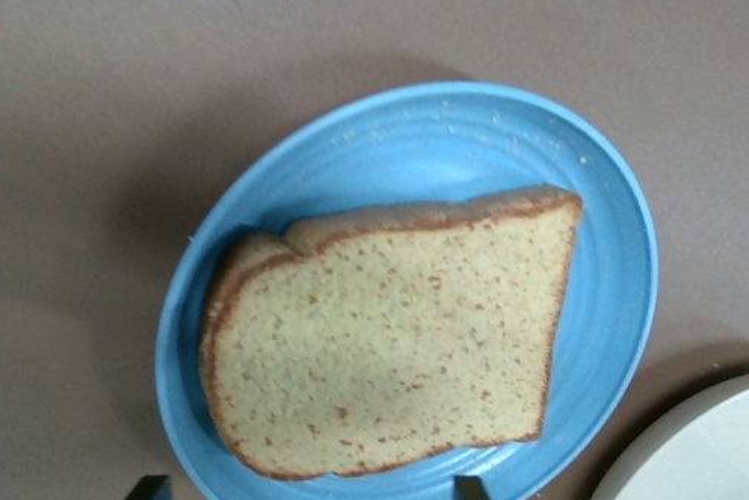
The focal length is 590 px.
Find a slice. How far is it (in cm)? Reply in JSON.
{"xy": [376, 340], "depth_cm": 20.8}
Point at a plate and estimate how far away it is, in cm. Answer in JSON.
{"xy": [432, 141], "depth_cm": 20.4}
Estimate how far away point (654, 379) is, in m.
0.30
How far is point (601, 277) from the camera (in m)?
0.25
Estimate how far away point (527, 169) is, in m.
0.22
